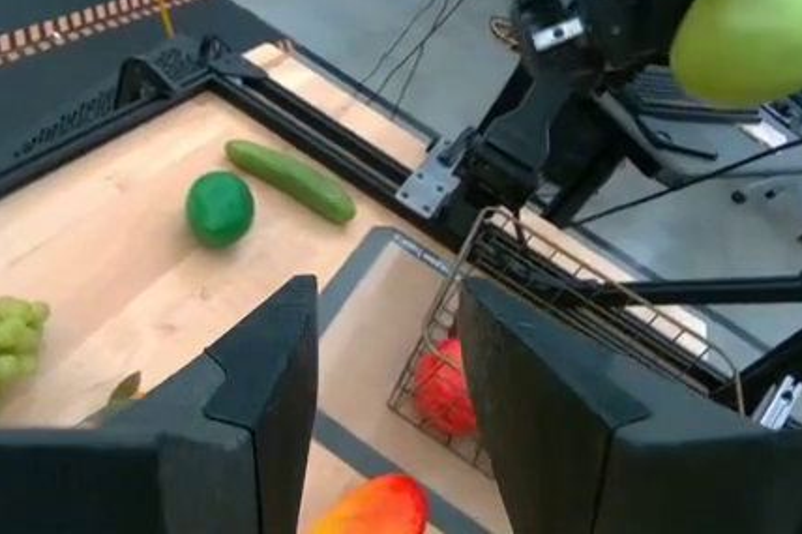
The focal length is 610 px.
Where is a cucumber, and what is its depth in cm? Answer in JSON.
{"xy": [265, 162], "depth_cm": 68.6}
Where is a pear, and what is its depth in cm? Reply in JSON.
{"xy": [765, 40], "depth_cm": 26.5}
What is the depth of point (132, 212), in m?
0.596
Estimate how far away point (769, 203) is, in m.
3.400
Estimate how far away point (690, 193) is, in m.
3.123
